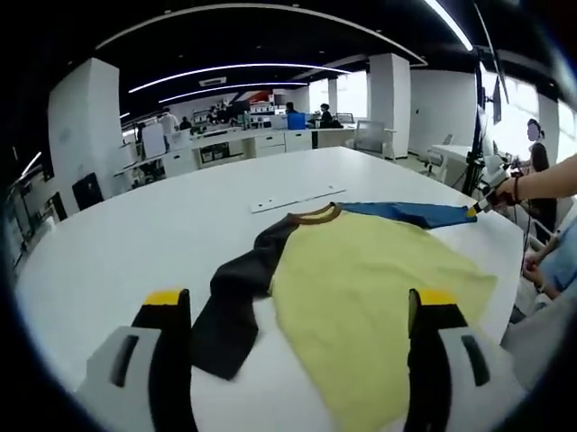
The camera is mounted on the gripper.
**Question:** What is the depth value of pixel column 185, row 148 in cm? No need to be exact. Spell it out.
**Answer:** one hundred seventy-four centimetres

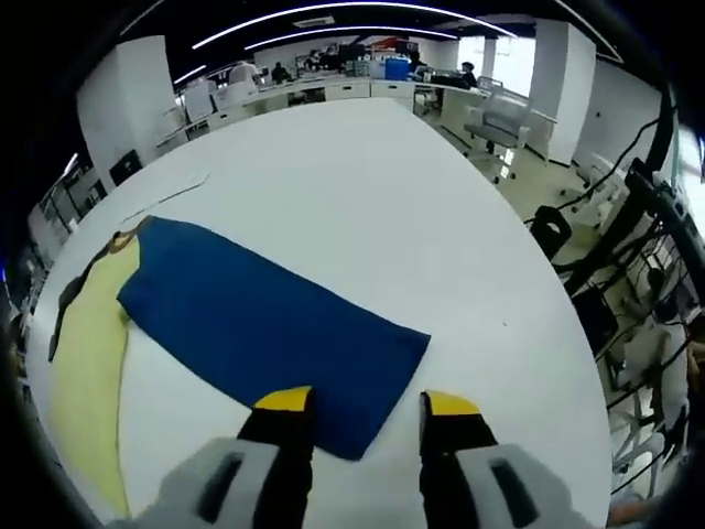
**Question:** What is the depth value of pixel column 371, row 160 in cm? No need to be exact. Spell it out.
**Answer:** thirty-one centimetres

